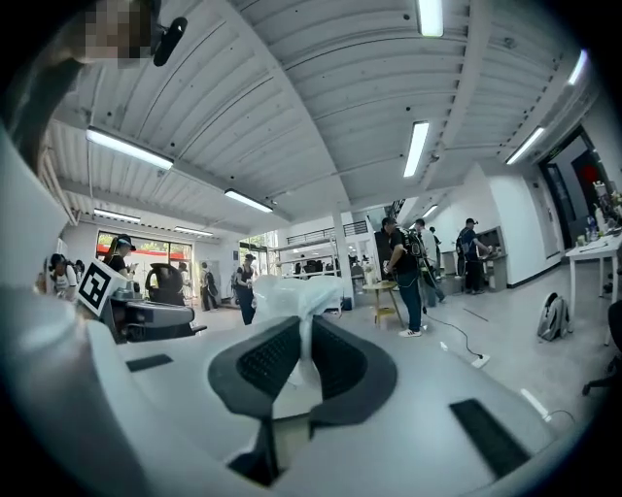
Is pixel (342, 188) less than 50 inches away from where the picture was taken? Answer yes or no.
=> no
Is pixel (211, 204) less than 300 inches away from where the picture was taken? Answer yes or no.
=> yes
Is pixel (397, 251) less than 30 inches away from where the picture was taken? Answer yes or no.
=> no
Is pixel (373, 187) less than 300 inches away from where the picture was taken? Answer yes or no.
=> yes
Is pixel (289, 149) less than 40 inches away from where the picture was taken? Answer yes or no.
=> no
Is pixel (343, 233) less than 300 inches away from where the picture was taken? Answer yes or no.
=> yes
